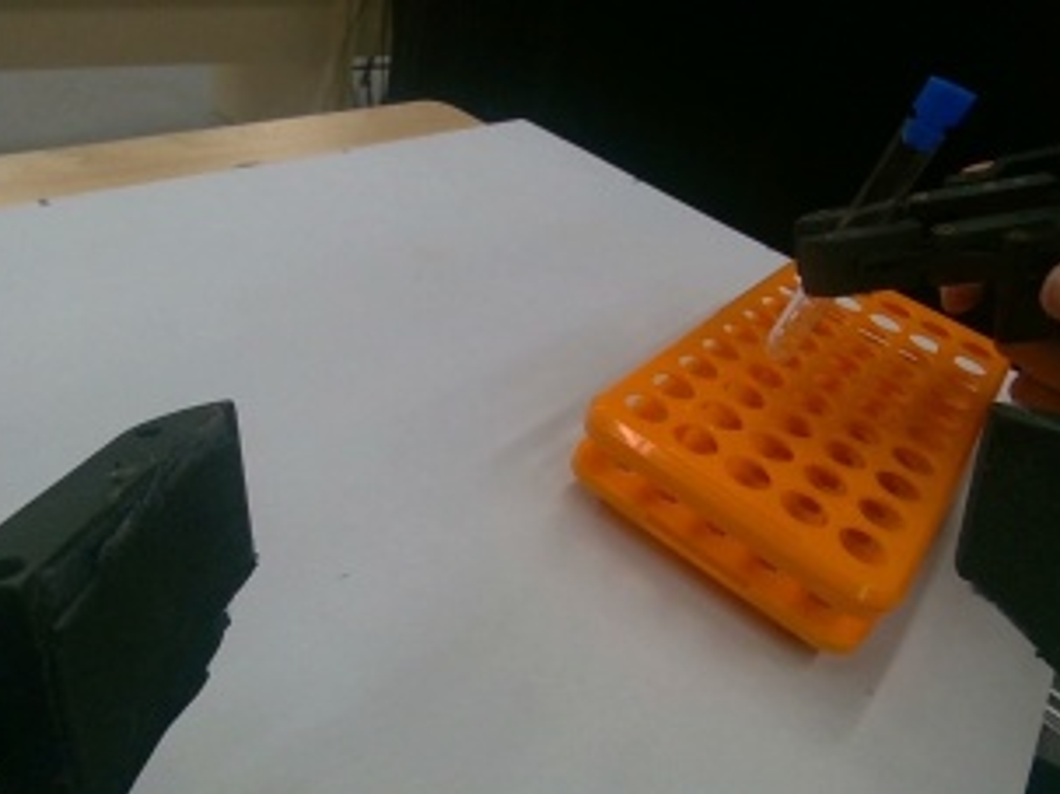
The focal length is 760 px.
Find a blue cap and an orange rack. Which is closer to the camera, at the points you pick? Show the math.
Blue cap: at (942, 99), depth ≈ 24.5 cm
Orange rack: at (778, 459), depth ≈ 29.7 cm
Depths: 24.5 < 29.7
Closer to the camera: blue cap
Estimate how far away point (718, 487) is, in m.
0.26
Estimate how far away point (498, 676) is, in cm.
24.4
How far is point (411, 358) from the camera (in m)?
0.36
